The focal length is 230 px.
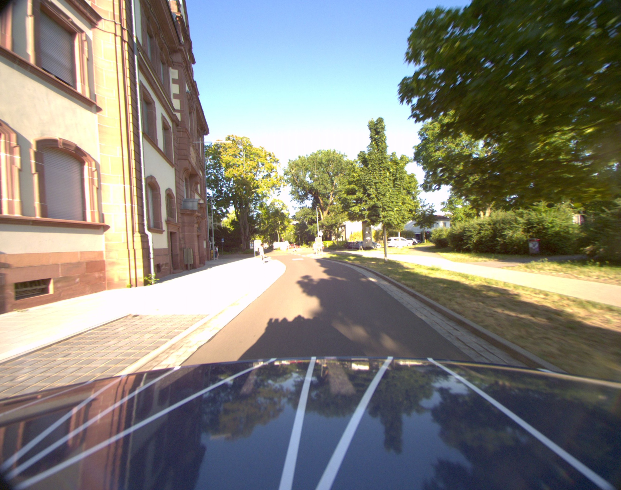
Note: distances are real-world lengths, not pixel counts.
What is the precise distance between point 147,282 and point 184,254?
5882mm

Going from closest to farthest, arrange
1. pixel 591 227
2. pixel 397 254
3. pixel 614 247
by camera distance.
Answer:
pixel 614 247 → pixel 591 227 → pixel 397 254

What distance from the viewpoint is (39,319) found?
565 centimetres

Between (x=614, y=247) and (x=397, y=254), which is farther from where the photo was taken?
(x=397, y=254)

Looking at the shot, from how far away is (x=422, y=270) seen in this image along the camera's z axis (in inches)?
426

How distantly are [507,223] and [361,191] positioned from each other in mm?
8554

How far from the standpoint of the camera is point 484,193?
3.55m

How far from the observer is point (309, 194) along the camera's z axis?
56103mm

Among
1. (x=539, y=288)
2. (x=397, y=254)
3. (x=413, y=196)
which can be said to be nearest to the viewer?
(x=539, y=288)

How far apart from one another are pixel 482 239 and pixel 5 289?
2032 cm

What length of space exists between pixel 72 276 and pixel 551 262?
18515 millimetres

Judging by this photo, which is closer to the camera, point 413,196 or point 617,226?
point 617,226

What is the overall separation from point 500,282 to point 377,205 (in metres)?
6.91

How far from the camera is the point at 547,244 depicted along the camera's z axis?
10.9 metres

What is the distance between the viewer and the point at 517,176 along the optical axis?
10.9 feet

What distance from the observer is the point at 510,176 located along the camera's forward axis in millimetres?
3255

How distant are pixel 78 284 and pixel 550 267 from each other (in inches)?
665

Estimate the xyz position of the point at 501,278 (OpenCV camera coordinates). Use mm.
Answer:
(6599, 1165, 7695)

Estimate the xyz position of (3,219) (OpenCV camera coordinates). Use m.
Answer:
(-7.76, -0.65, 5.85)

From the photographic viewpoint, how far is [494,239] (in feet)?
44.2

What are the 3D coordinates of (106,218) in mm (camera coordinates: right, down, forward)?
(-7459, -957, 8404)

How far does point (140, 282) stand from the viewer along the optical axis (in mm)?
8876

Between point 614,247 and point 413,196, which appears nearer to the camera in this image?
point 614,247
